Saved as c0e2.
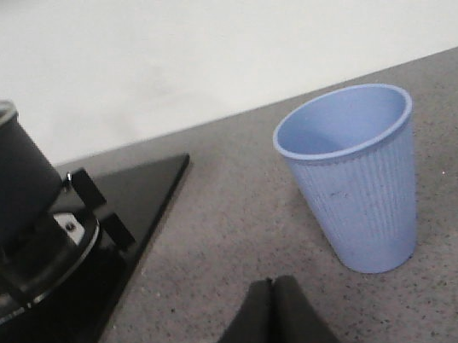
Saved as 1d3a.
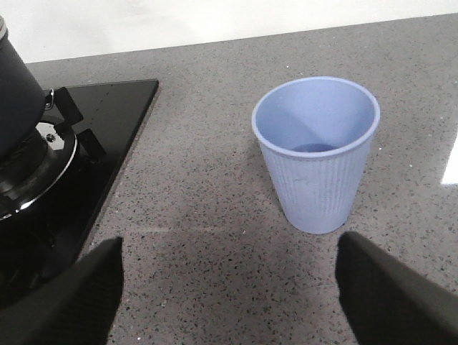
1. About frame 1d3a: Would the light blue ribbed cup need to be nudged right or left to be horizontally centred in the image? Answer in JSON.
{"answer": "left"}
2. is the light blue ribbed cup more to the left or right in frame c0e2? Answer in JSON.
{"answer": "right"}
